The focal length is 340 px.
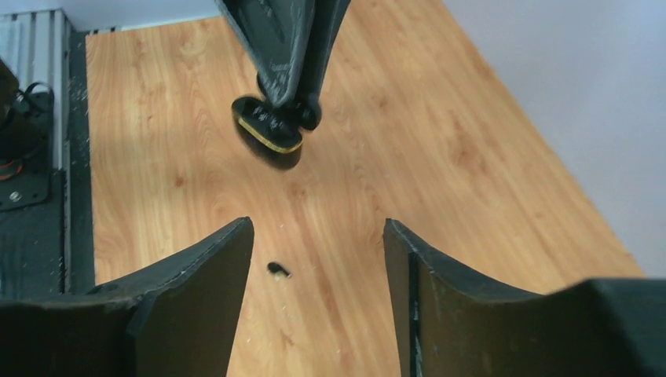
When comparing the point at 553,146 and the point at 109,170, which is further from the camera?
the point at 553,146

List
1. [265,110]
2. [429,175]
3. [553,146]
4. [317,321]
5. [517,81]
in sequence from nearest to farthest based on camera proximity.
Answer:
[265,110] < [317,321] < [429,175] < [553,146] < [517,81]

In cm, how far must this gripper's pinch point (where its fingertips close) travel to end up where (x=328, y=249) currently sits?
31.3

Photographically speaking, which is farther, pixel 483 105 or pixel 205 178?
pixel 483 105

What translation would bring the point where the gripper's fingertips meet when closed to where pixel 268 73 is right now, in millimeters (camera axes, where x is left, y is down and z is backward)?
(29, -82, -42)

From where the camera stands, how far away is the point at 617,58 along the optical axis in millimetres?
443

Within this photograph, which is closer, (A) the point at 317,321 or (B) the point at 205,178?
(A) the point at 317,321

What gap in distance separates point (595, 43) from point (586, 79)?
49 millimetres

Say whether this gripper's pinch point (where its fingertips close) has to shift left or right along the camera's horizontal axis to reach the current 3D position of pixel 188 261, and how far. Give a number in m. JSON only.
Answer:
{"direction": "left", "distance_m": 0.033}

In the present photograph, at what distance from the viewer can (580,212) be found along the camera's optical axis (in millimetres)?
514

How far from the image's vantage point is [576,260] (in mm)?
476

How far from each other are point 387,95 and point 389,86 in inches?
0.93

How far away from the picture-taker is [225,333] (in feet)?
0.366

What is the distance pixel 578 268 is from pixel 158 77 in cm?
71.7

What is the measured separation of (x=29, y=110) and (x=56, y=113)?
1.25 inches

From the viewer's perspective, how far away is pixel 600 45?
0.460m

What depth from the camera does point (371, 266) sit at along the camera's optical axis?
1.471 ft

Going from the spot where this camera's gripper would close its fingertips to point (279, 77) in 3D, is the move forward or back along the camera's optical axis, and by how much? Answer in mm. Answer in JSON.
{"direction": "forward", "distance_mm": 40}

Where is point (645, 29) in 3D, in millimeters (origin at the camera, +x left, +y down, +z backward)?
(-385, -192, -409)

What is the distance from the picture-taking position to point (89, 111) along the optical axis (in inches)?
20.70

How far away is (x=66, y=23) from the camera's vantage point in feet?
2.052

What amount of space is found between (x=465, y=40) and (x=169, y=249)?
2.171 feet

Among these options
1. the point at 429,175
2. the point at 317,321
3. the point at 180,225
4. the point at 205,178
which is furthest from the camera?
the point at 429,175

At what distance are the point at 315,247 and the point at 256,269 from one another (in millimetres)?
82

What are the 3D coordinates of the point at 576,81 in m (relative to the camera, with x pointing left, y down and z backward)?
(-0.371, -0.159, -0.502)

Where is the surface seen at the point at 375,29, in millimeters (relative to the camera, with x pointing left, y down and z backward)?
(-93, -315, -674)

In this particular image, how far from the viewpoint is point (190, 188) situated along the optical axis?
479mm
